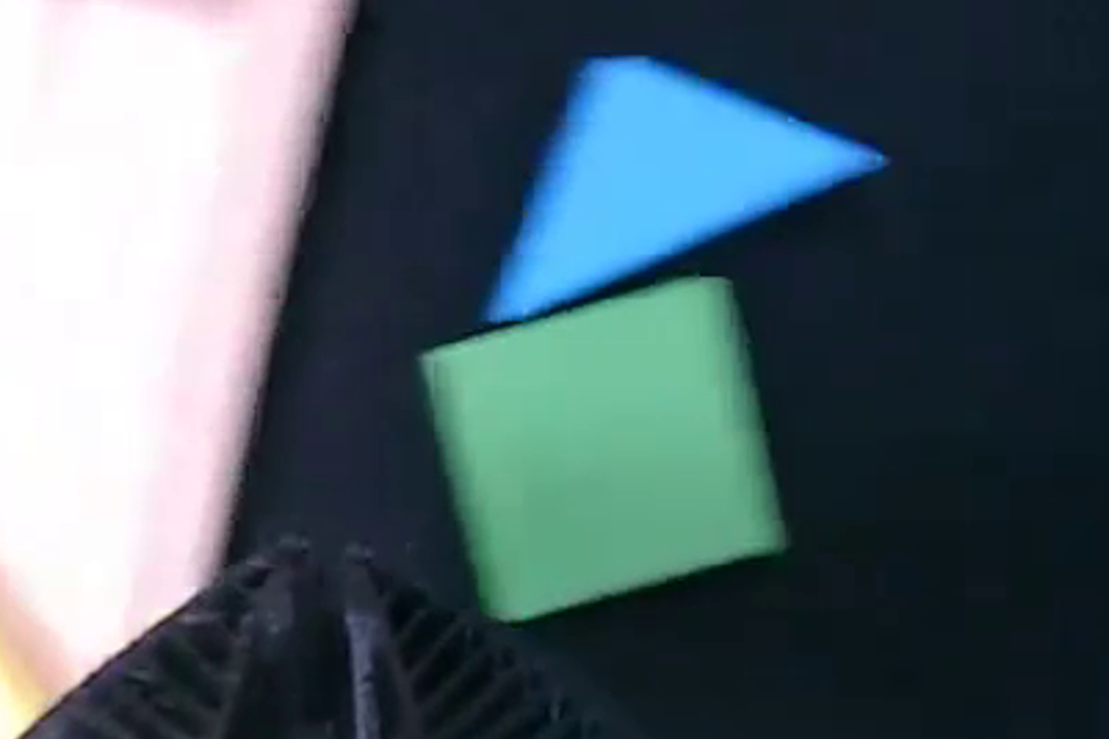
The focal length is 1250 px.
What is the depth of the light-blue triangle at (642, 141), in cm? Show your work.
True size ≈ 2.6 cm
Opposite edges: (607, 58), (690, 251)
Size in the image = √((690 - 607)² + (251 - 58)²) = 210 px
Distance = focal length · true size / size in the image = 1250 · 2.6 / 210 = 15.5 cm
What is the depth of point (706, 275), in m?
0.163
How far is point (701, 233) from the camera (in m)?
0.156
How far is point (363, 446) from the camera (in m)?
0.165
